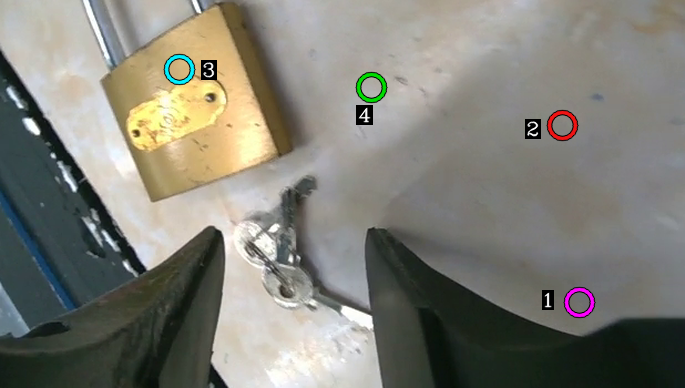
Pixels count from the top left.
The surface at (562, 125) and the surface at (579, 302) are 1.9 in apart.
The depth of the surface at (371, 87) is 5.4 in.
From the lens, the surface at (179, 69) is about 5.8 in away.
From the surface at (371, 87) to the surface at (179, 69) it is 2.4 in.
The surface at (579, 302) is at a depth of 5.2 in.
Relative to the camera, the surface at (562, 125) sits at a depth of 4.7 in.
